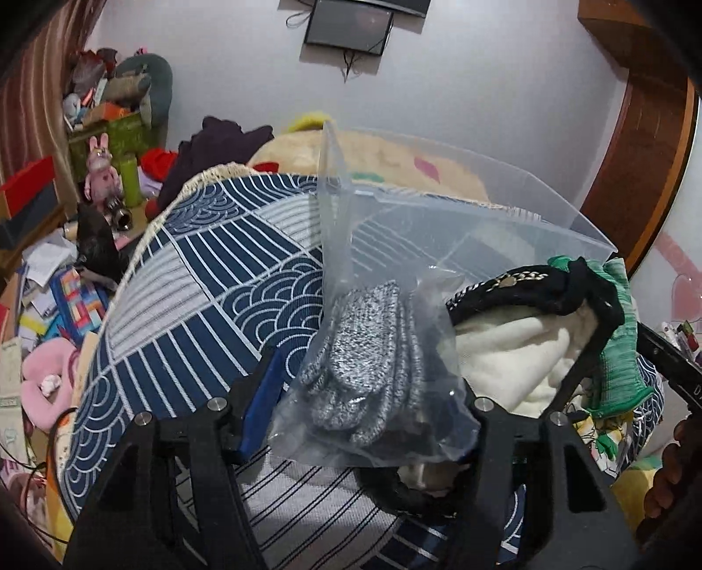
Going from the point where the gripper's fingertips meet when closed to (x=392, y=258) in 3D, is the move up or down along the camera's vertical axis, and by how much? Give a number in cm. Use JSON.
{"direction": "up", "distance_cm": 4.6}

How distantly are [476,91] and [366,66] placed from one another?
652 millimetres

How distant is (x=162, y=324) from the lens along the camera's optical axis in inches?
4.80

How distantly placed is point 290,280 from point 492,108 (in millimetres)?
1724

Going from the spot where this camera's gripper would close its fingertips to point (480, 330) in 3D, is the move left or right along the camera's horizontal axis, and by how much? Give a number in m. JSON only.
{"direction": "right", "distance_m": 0.053}

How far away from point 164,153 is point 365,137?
901 millimetres

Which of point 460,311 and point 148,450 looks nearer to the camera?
point 148,450

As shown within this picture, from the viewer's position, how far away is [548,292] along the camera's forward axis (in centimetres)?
9.1

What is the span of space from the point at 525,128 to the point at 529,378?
190.9cm

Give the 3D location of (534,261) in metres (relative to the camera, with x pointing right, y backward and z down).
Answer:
(0.119, -0.147, -0.014)

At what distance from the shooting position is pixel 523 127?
1.269 metres

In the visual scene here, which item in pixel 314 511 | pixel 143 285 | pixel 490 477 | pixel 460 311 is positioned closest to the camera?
pixel 490 477

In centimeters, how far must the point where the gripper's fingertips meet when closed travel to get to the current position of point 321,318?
2.8

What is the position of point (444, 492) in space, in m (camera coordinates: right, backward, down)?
(0.031, -0.067, 0.070)

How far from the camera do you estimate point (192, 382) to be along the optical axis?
0.105m

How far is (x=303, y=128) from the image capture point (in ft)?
4.202

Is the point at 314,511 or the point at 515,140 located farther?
the point at 515,140

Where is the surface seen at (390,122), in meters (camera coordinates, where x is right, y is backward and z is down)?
(0.214, -1.302, -0.894)

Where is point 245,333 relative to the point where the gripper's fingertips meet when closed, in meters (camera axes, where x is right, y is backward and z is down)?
(-0.055, 0.000, -0.009)

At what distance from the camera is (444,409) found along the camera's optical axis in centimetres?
6.6

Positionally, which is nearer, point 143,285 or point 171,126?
point 143,285

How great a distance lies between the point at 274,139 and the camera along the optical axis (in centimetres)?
62.3

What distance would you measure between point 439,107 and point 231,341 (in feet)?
5.278

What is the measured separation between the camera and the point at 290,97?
1.163 meters

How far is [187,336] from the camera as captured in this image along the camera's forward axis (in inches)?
4.78

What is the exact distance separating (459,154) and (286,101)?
133.8 centimetres

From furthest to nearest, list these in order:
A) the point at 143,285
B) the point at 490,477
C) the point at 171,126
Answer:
the point at 171,126
the point at 143,285
the point at 490,477
